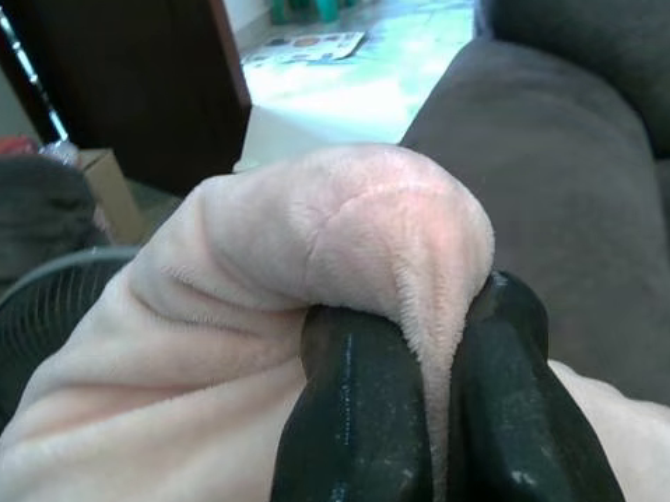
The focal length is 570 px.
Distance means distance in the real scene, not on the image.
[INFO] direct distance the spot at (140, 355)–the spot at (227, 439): 2.4 centimetres
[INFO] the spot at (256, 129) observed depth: 118.4 centimetres
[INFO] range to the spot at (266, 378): 11.4 centimetres
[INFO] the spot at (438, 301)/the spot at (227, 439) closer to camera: the spot at (438, 301)
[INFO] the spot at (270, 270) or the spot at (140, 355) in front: the spot at (270, 270)
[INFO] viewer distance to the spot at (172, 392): 11.8 centimetres
